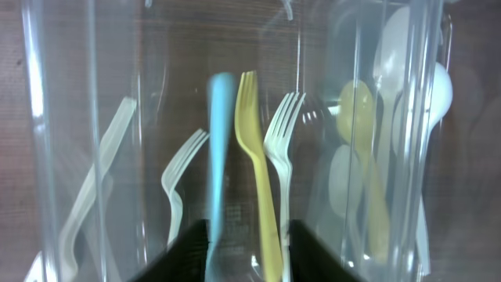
### What's the lateral misalignment of the white fork @ 277,138 relative to the jaws?
Right 2.2 centimeters.

### Along the gripper's forward direction, how far do the fingertips have left to the white fork @ 277,138?
About 10.3 centimeters.

### hmm, the white spoon @ 435,113... left of my hand or right?
Right.

### What is the remaining forward travel for the fingers to reach the white spoon @ 435,113?
About 13.1 centimeters.

